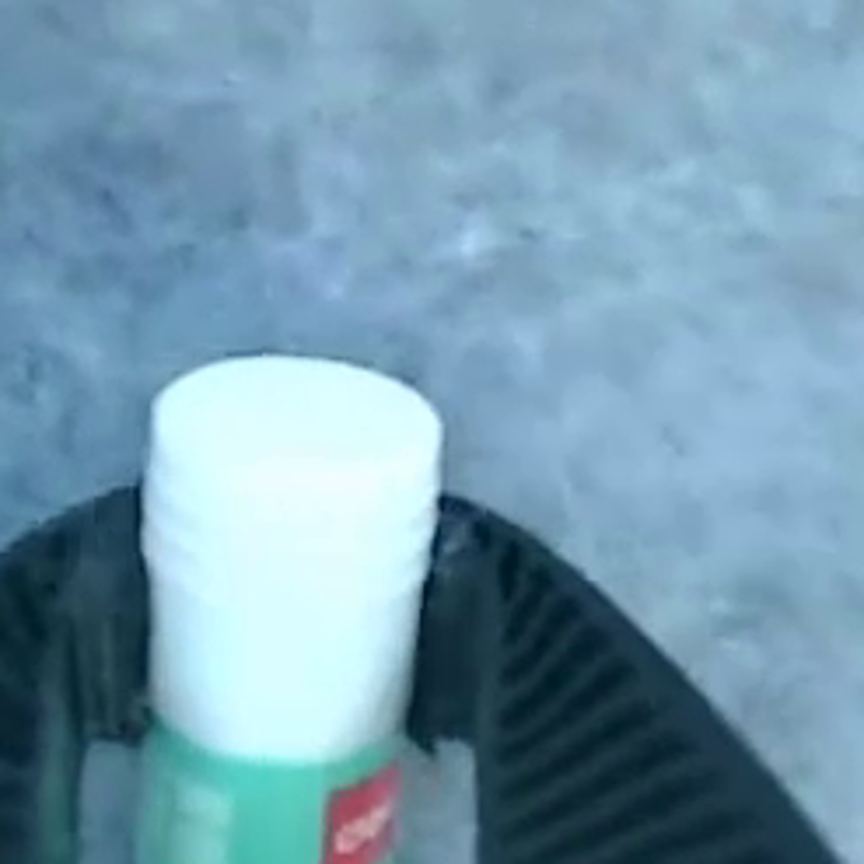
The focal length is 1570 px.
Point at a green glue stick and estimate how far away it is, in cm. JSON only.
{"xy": [292, 487], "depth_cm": 10.4}
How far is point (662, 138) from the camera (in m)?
0.111
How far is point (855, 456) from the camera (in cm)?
11.8
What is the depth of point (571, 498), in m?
0.120
